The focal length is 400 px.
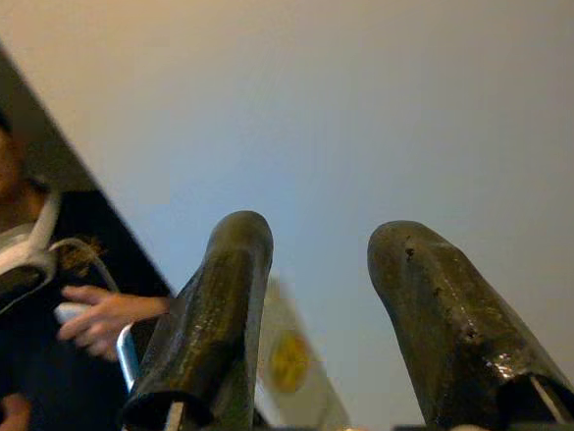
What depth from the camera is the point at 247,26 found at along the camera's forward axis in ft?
1.64

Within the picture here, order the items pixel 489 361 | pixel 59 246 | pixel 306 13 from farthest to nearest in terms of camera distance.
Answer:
pixel 59 246
pixel 306 13
pixel 489 361

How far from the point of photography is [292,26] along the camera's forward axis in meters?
0.49

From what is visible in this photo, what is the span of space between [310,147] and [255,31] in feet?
0.54

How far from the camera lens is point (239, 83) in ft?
1.78

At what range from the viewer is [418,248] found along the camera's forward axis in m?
0.08

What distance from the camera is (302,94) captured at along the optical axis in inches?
21.37

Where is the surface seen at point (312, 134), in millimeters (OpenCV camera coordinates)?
(35, -113, 550)

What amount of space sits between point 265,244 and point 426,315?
1.55 inches

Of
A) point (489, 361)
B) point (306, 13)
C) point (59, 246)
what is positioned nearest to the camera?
point (489, 361)

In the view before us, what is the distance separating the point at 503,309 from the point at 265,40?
0.51 metres

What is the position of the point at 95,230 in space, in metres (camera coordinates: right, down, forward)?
(-0.418, 0.032, 0.877)

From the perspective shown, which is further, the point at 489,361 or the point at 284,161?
the point at 284,161

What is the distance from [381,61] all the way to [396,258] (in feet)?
1.61

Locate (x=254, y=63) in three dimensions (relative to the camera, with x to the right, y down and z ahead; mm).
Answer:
(-43, -201, 527)

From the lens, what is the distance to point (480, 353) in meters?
0.06

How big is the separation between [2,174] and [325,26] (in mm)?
754

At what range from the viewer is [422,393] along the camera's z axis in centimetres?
7.2

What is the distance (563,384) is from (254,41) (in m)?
0.52

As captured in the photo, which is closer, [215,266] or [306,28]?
[215,266]

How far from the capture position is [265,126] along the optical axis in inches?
21.80

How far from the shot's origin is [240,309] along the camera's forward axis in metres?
0.06
